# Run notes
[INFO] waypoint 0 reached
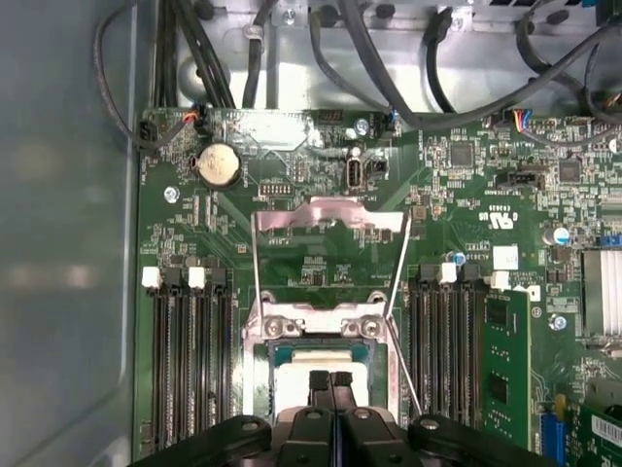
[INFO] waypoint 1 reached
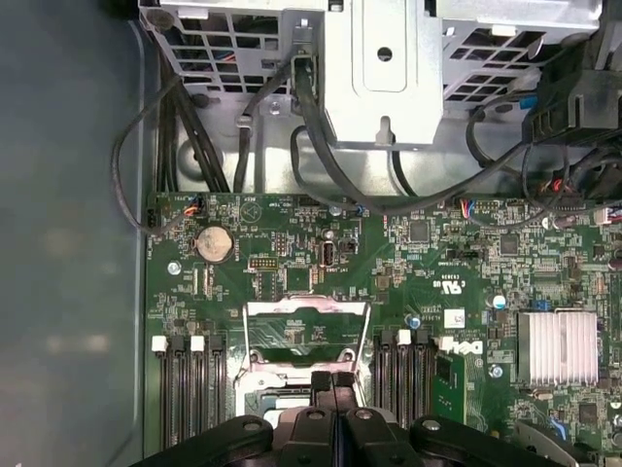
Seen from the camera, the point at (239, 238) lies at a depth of 22.8 centimetres.
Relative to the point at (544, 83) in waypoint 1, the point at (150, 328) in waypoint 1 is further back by 3.0 centimetres.
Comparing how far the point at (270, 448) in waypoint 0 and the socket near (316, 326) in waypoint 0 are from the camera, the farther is the socket near (316, 326) in waypoint 0.
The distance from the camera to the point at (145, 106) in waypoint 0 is 19.6 centimetres.
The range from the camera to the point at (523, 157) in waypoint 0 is 19.9 centimetres.
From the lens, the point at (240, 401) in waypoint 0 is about 18.5 centimetres away.
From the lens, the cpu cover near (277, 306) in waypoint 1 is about 22.8 centimetres away.
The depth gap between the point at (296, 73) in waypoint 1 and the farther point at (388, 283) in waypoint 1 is 6.1 centimetres.
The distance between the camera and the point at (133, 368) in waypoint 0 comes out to 18.4 centimetres.
